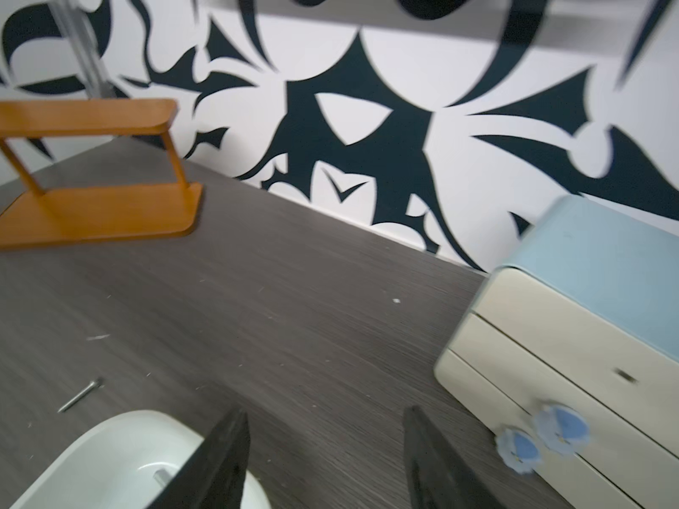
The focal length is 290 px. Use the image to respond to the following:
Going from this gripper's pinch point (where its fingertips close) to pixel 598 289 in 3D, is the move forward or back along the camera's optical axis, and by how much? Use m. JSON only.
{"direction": "forward", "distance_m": 0.093}

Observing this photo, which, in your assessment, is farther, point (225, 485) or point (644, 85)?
point (644, 85)

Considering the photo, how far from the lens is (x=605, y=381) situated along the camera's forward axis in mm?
182

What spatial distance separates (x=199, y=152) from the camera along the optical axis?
0.61 metres

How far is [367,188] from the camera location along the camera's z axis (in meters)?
0.47

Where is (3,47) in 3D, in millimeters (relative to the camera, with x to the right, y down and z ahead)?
(-602, -346, 495)

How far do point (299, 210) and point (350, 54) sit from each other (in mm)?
223

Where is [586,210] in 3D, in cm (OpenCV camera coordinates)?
(21.2, -3.5, 25.0)

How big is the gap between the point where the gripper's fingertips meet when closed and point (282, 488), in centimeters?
19.1

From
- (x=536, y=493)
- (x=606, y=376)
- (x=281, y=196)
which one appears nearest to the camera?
(x=606, y=376)

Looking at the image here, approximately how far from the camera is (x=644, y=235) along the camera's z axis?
0.23m

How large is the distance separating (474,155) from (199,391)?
1.338 ft

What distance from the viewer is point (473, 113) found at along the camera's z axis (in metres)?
0.35

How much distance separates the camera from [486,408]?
0.870 feet

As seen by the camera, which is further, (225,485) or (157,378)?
(157,378)

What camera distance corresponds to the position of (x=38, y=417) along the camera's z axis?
246 mm

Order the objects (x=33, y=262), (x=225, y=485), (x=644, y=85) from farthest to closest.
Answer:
(x=33, y=262)
(x=644, y=85)
(x=225, y=485)

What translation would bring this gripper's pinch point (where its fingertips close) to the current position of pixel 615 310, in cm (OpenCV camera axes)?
(16.8, -2.0, 8.1)

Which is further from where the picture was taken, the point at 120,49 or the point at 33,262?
the point at 120,49

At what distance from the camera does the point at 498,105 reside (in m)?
0.34

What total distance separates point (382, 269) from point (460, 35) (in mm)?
271

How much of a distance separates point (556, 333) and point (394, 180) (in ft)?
0.98

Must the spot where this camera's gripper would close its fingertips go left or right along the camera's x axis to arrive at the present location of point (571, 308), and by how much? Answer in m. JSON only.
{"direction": "right", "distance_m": 0.146}

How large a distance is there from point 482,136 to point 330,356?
30.8 centimetres

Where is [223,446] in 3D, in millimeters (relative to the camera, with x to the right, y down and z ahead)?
(-31, 47, 74)

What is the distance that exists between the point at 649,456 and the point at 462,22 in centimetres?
37.8

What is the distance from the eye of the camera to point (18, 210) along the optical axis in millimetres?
415
